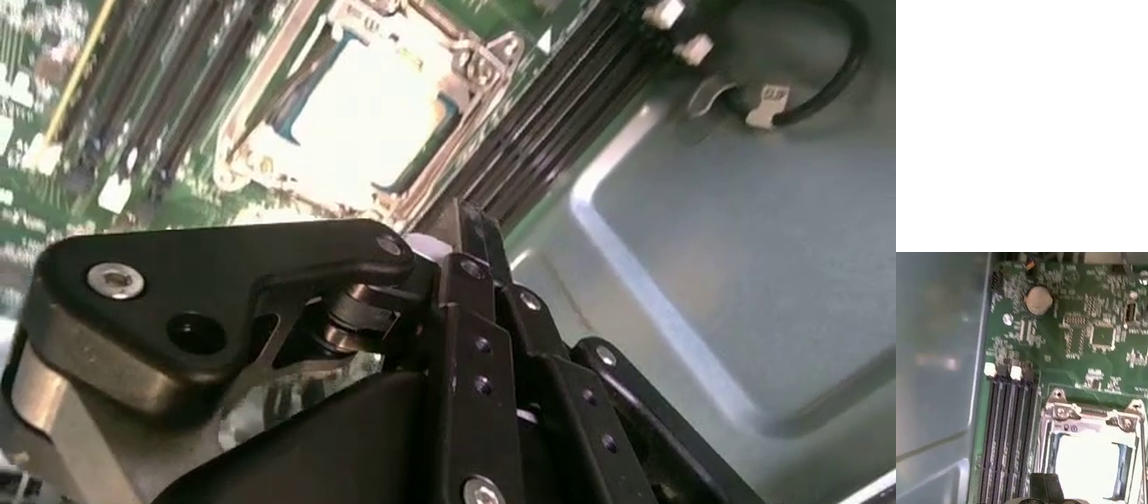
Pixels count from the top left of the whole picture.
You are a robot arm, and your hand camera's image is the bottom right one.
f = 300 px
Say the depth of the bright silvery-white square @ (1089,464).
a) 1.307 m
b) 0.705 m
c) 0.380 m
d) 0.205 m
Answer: d) 0.205 m
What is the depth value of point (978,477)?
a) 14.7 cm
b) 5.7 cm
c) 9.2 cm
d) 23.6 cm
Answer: d) 23.6 cm
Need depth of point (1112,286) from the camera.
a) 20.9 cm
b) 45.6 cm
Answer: a) 20.9 cm
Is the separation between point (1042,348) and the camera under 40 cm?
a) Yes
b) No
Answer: a) Yes
